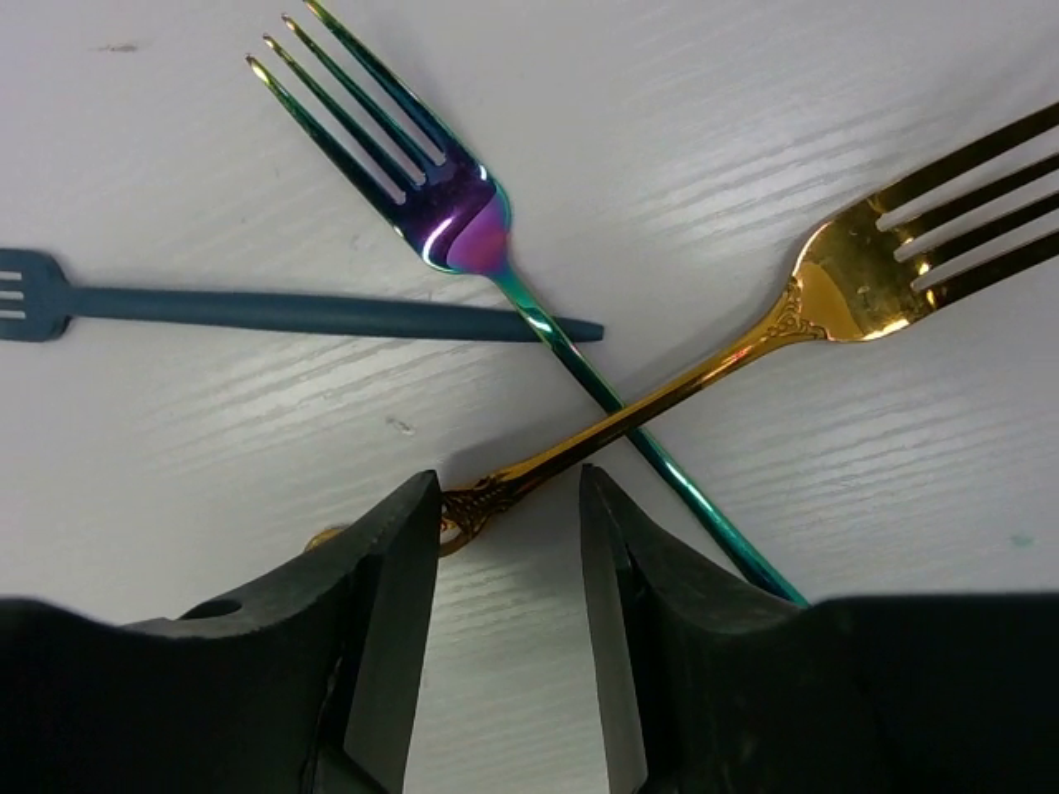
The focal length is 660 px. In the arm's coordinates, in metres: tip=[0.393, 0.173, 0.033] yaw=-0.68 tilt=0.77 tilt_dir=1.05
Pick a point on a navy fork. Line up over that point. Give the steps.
Navy fork: at (297, 311)
Spot straight below the gripper: (514, 481)
Error right in the picture ≈ -0.051 m
Error up in the picture ≈ 0.041 m
Picture right, in the arm's axes = (cos(yaw), sin(yaw)) = (cos(-0.68), sin(-0.68)) = (0.778, -0.629)
Picture up, in the arm's axes = (-sin(yaw), cos(yaw)) = (0.629, 0.778)
Move = error right · picture right + error up · picture up = -0.051 · (0.778, -0.629) + 0.041 · (0.629, 0.778) = (-0.014, 0.064) m
Target = tip + move = (0.393, 0.173) + (-0.014, 0.064) = (0.379, 0.237) m
Distance to move = √((-0.014)² + 0.064²) = 0.066 m
Already lined up (within 0.02 m)? 0.066 ≥ 0.02, so no
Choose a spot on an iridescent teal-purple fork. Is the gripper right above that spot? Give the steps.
Iridescent teal-purple fork: at (462, 225)
Spot straight below the gripper: (514, 481)
Error right in the picture ≈ -0.010 m
Error up in the picture ≈ 0.059 m
Picture right, in the arm's axes = (cos(yaw), sin(yaw)) = (cos(-0.68), sin(-0.68)) = (0.778, -0.629)
Picture up, in the arm's axes = (-sin(yaw), cos(yaw)) = (0.629, 0.778)
Move = error right · picture right + error up · picture up = -0.010 · (0.778, -0.629) + 0.059 · (0.629, 0.778) = (0.029, 0.052) m
Target = tip + move = (0.393, 0.173) + (0.029, 0.052) = (0.422, 0.225) m
Distance to move = √(0.029² + 0.052²) = 0.060 m
Lined up (within 0.02 m)? 0.060 ≥ 0.02, so no
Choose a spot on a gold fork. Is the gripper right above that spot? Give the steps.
Gold fork: at (695, 389)
Spot straight below the gripper: (514, 481)
Error right in the picture ≈ 0.041 m
Error up in the picture ≈ 0.021 m
Picture right, in the arm's axes = (cos(yaw), sin(yaw)) = (cos(-0.68), sin(-0.68)) = (0.778, -0.629)
Picture up, in the arm's axes = (-sin(yaw), cos(yaw)) = (0.629, 0.778)
Move = error right · picture right + error up · picture up = 0.041 · (0.778, -0.629) + 0.021 · (0.629, 0.778) = (0.045, -0.009) m
Target = tip + move = (0.393, 0.173) + (0.045, -0.009) = (0.438, 0.164) m
Distance to move = √(0.045² + (-0.009)²) = 0.046 m
Lined up (within 0.02 m)? 0.046 ≥ 0.02, so no
